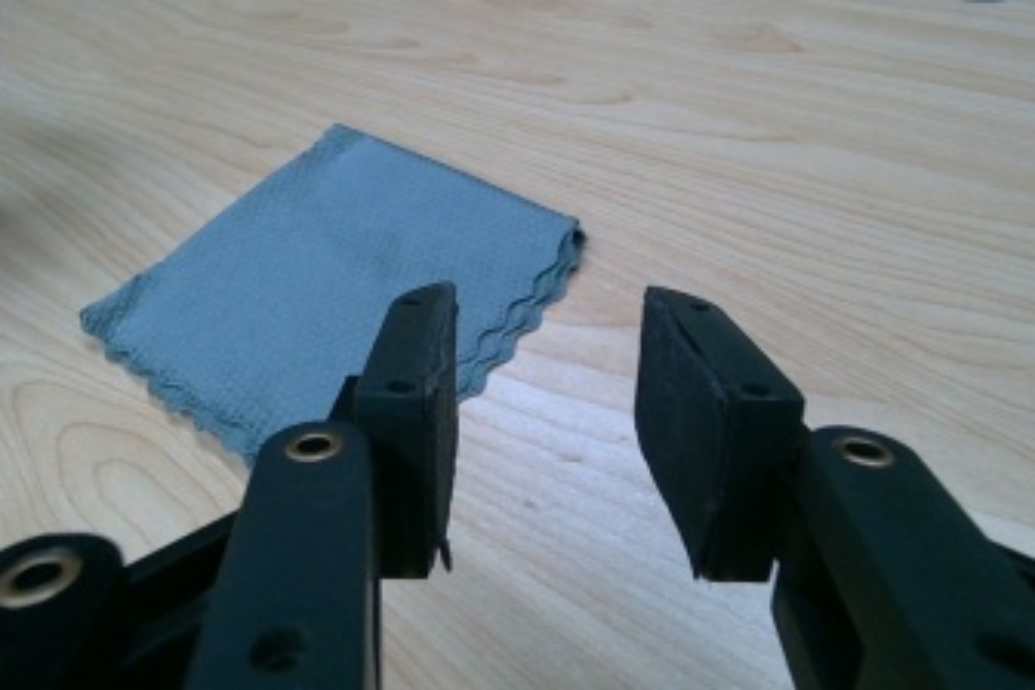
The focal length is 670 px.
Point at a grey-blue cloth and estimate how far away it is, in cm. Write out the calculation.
Location: (244, 321)
Opposite edges: (191, 416), (501, 188)
Size in pixels = √((501 − 191)² + (416 − 188)²) = 385 px
True size ≈ 12.6 cm
Depth = focal length × true size ÷ size in pixels = 670 × 12.6 ÷ 385 = 21.9 cm
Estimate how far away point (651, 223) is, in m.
0.222
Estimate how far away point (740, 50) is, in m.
0.285
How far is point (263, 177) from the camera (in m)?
0.272
